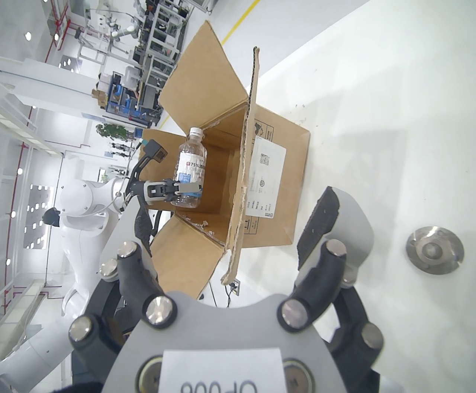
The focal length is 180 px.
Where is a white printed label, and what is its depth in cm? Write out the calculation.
Pixel: (268, 156)
Edges: (257, 216), (271, 141)
Apparent size = √((271 − 257)² + (216 − 141)²) = 76 px
Real size ≈ 12.8 cm
Depth = focal length × real size ÷ apparent size = 180 × 12.8 ÷ 76 = 30.3 cm
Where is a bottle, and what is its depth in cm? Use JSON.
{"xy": [192, 156], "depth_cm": 38.6}
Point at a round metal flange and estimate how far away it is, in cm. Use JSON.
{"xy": [299, 381], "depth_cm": 4.5}
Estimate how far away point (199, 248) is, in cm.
33.3
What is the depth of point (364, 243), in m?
0.077
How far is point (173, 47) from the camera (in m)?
3.989
